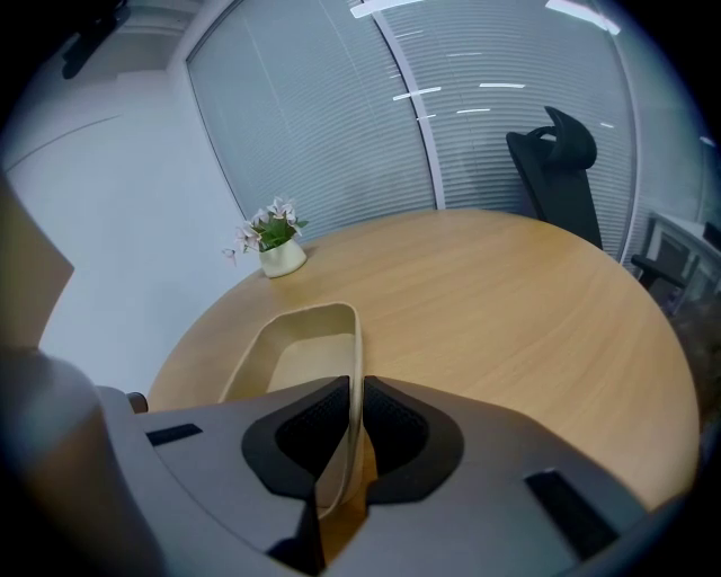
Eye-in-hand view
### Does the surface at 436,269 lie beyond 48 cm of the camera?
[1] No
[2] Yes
1

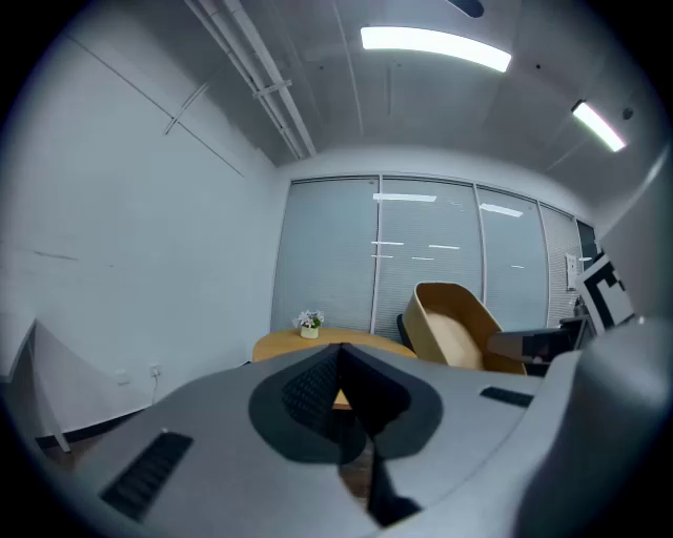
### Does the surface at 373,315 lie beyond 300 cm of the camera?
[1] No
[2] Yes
1

